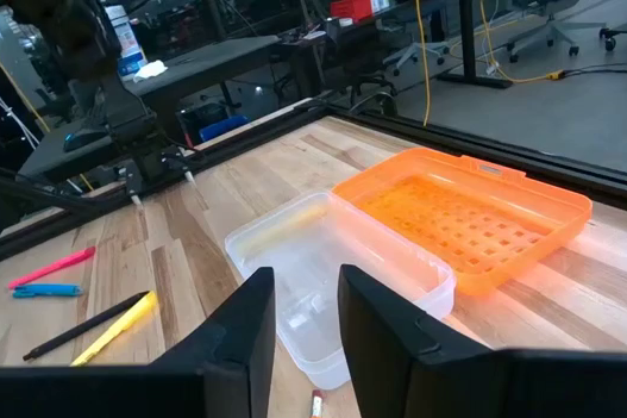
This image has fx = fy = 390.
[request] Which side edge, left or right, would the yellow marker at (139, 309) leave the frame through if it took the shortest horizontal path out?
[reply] left
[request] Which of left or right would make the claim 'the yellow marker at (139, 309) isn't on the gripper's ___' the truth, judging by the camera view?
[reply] right
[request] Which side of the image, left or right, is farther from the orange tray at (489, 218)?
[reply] left
